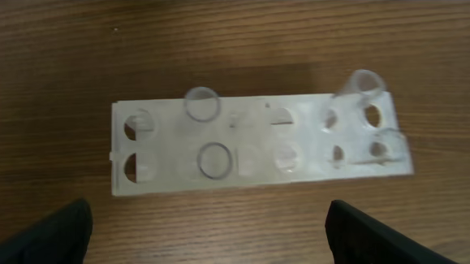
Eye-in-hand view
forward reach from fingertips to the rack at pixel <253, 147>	66 mm
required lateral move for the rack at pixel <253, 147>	right
